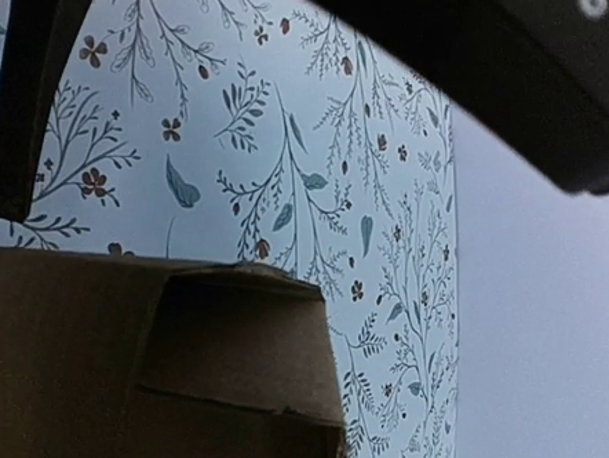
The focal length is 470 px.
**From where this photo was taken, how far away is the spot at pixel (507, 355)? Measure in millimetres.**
approx. 506 millimetres

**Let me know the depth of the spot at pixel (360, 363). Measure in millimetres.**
approx. 355 millimetres

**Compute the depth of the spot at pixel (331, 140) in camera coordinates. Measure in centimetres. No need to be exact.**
approx. 33 centimetres

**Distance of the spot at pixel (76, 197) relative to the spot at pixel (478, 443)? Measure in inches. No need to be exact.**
approx. 22 inches

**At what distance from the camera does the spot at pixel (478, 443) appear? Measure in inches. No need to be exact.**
approx. 21 inches

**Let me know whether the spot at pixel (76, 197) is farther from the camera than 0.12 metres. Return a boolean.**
true

